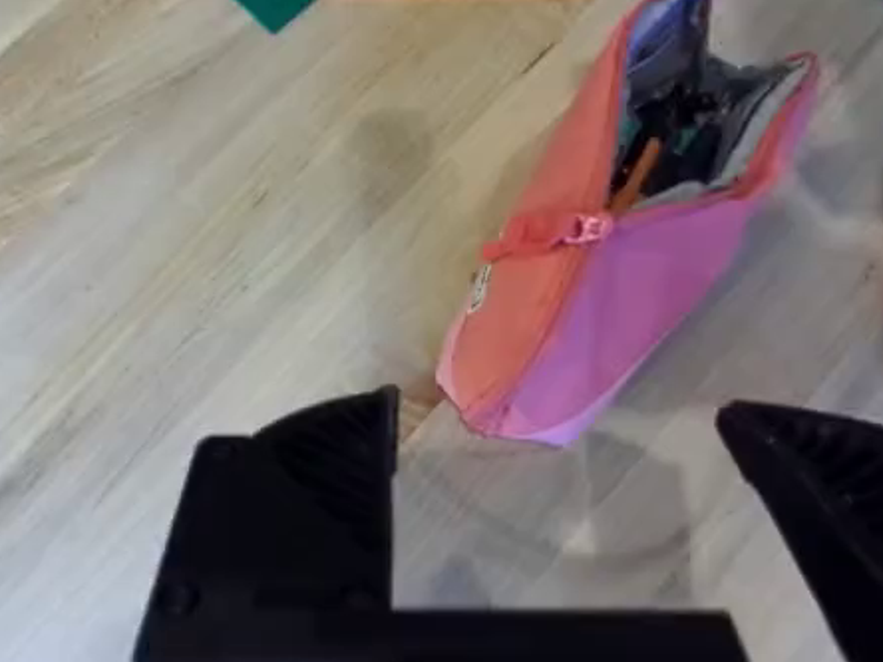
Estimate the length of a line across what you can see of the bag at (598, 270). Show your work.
True size ≈ 22.3 cm
Endpoints: (501, 437), (721, 61)
Size in the image = √((721 - 501)² + (437 - 61)²) = 436 px
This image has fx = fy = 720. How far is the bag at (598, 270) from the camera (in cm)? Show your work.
Depth = focal length · true size / size in the image = 720 · 22.3 / 436 = 36.8 cm
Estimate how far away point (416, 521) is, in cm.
35.4
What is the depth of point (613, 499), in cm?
35.5
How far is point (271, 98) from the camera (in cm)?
40.7
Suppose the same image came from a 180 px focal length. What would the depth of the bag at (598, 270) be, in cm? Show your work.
Depth = focal length · true size / size in the image = 180 · 22.3 / 436 = 9.2 cm
